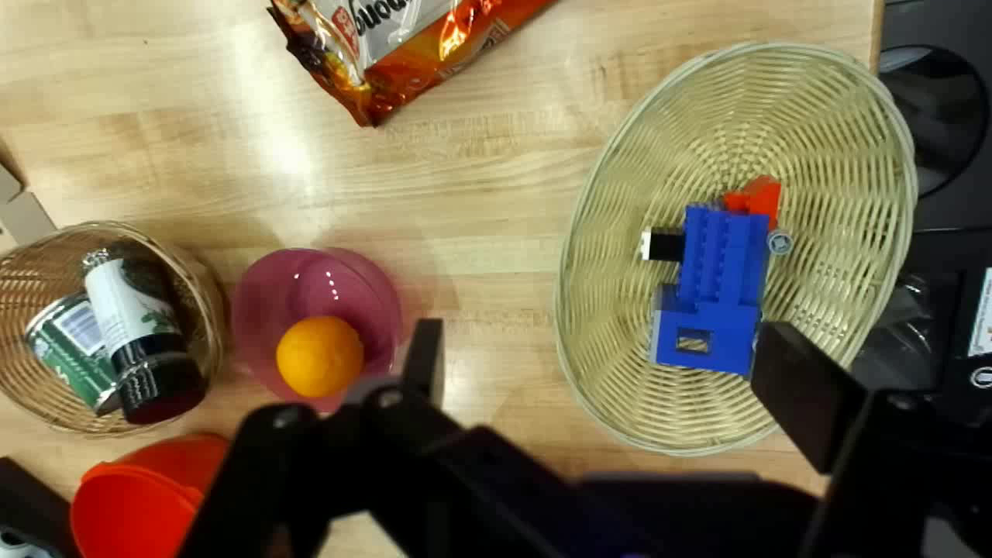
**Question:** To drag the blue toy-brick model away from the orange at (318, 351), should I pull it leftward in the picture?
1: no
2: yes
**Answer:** 1

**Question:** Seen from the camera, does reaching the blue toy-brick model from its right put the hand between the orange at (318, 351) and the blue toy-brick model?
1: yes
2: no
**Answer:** 2

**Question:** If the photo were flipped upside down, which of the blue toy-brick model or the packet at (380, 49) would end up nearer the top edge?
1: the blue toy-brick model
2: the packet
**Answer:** 1

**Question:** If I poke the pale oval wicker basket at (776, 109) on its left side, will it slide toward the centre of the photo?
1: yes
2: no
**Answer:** 2

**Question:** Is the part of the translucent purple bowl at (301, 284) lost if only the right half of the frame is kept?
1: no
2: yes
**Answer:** 2

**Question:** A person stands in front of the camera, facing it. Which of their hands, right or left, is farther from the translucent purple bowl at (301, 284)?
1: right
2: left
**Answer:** 2

